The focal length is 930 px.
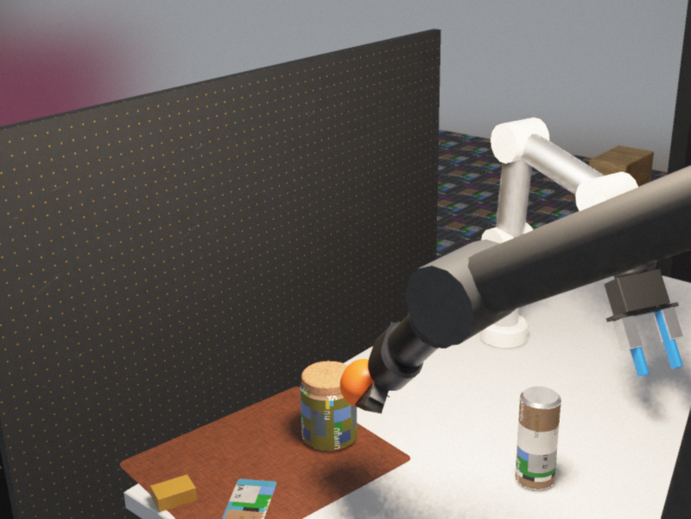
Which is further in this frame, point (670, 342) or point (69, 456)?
point (69, 456)

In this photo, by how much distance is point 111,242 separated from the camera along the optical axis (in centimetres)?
150.8

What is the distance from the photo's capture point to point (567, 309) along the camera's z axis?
1742 millimetres

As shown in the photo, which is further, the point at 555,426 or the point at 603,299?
the point at 603,299

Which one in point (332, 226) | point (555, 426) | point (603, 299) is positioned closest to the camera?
point (555, 426)

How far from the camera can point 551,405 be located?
1187 millimetres

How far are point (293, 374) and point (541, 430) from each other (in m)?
0.84

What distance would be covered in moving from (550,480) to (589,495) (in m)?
0.05

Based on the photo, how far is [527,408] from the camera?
1.19m

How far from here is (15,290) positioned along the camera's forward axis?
1.39m

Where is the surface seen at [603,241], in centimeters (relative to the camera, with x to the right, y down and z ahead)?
(23.3, -1.6, 83.5)

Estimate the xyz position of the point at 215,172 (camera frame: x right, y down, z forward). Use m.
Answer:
(-0.231, -0.154, 1.645)

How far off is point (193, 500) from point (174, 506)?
2.6 cm

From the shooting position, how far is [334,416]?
1.30 metres

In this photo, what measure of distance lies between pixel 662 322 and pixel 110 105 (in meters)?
0.90

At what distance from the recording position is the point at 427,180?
85.00 inches

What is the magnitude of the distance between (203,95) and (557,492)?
2.830 ft

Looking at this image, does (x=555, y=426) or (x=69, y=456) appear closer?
(x=555, y=426)

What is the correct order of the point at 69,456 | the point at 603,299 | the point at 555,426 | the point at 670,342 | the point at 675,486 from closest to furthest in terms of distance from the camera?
1. the point at 675,486
2. the point at 555,426
3. the point at 670,342
4. the point at 69,456
5. the point at 603,299

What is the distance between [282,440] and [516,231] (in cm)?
51.8

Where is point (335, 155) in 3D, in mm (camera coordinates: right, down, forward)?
(-20, -212, 1885)

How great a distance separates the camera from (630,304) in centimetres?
132.9

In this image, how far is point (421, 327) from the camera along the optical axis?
3.254 ft
